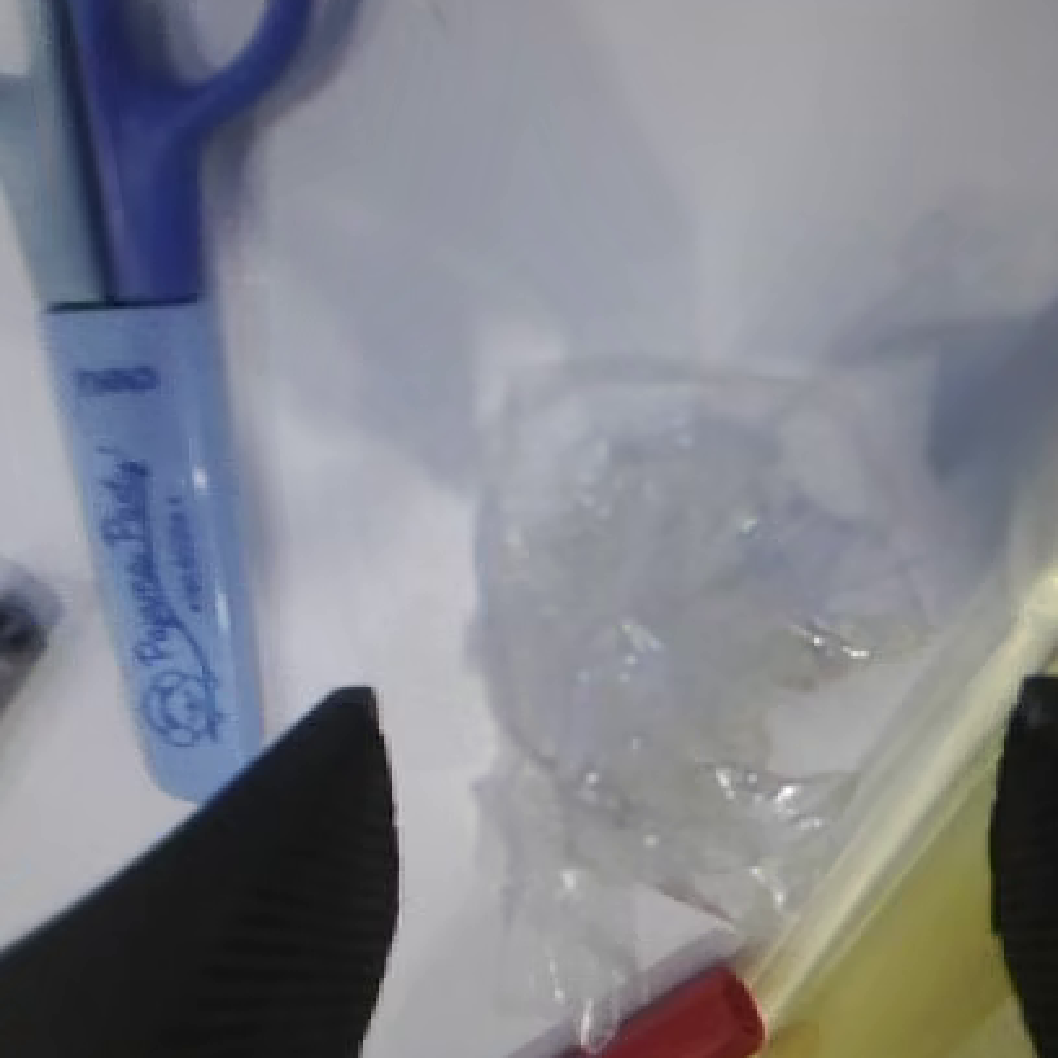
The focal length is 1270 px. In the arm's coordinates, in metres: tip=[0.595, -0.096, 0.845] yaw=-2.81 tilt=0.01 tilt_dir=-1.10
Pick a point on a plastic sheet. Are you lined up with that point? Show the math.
Plastic sheet: pixel (672, 631)
Spot straight below the gripper: (681, 501)
Offset right in the image ≈ -0.001 m
Offset up in the image ≈ -0.019 m
Image right, in the arm's axes = (cos(yaw), sin(yaw)) = (cos(-2.81), sin(-2.81)) = (-0.946, -0.326)
Image up, in the arm's axes = (-sin(yaw), cos(yaw)) = (0.326, -0.946)
Move = offset right × image right + offset up × image up = -0.001 × (-0.946, -0.326) + (-0.019) × (0.326, -0.946) = (-0.005, 0.018) m
Target = tip + move = (0.595, -0.096) + (-0.005, 0.018) = (0.590, -0.078) m
Distance to move = √((-0.005)² + 0.018²) = 0.019 m
Lined up (within 0.02 m)? 0.019 < 0.02, so yes
